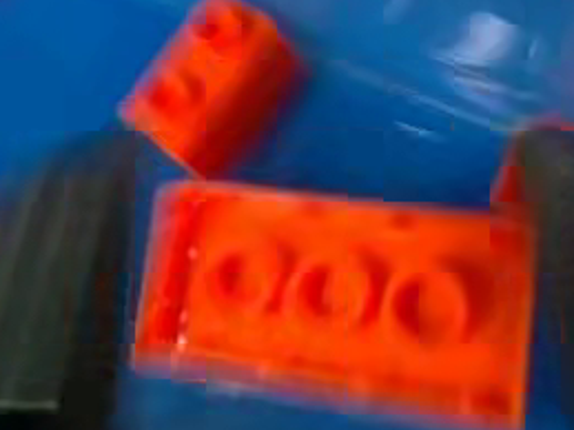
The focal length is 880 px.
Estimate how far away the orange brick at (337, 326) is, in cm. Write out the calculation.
Physical span ≈ 2.6 cm
Edges: (326, 400), (357, 203)
Span in pixels = √((357 − 326)² + (400 − 203)²) = 199 px
Depth = focal length × physical span ÷ span in pixels = 880 × 2.6 ÷ 199 = 11.5 cm
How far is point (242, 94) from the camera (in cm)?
15.4
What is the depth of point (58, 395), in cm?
6.1
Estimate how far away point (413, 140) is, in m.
0.151
